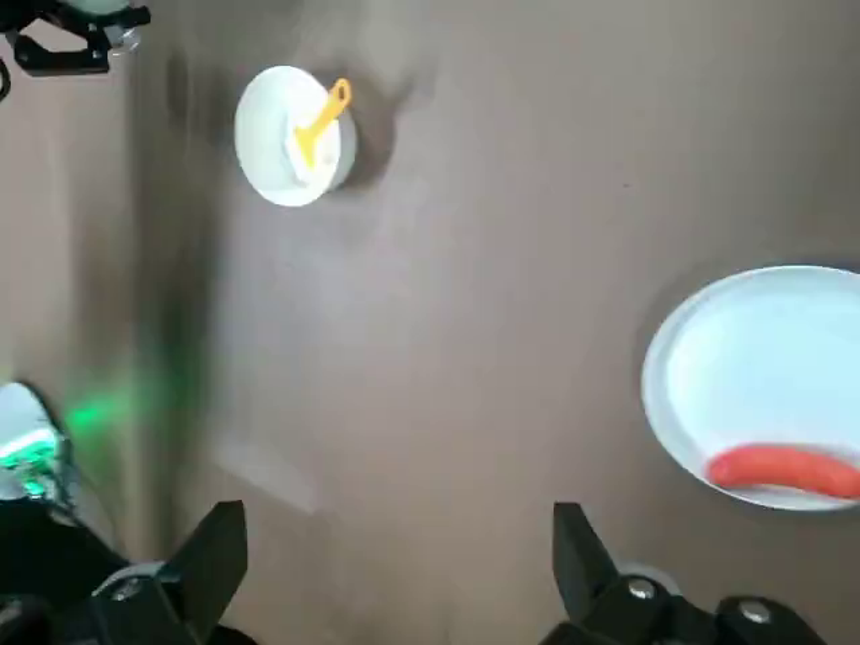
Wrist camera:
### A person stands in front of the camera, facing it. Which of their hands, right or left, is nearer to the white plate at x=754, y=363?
left

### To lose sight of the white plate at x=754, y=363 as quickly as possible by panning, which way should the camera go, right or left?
left

